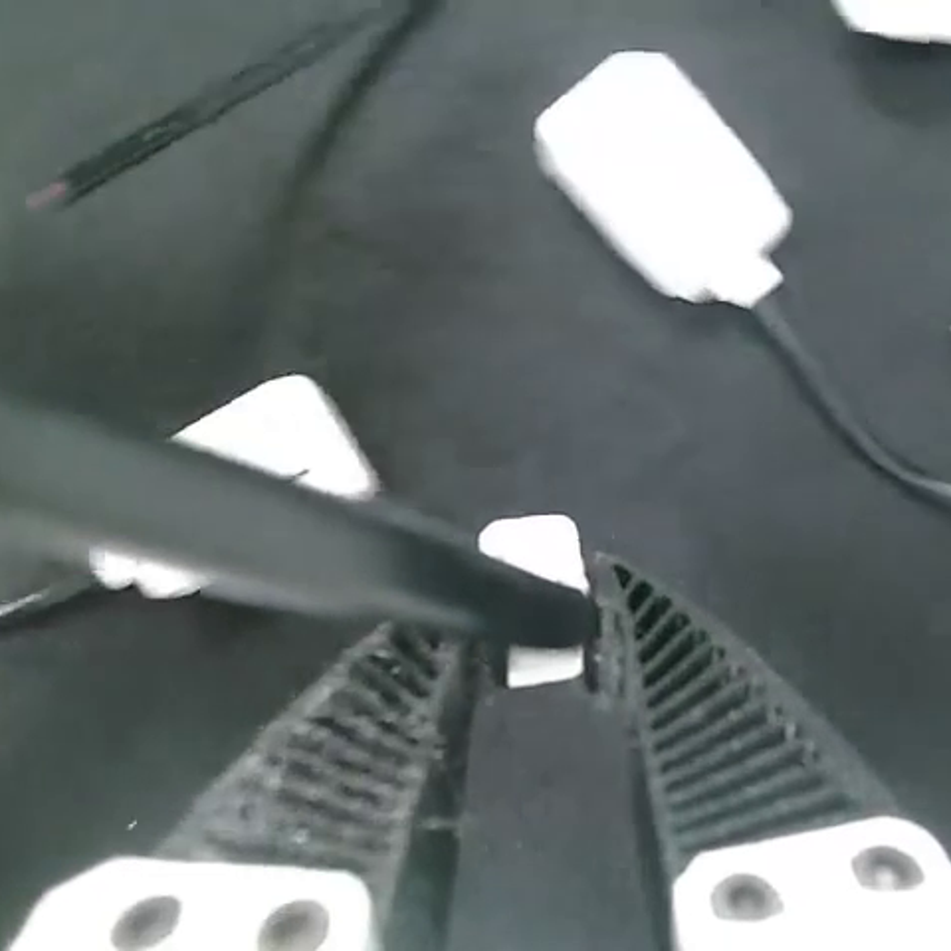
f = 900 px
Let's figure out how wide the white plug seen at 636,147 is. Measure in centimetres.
3.6 cm.

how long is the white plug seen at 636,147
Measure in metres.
0.069 m.

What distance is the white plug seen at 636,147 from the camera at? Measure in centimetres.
20.3 cm.

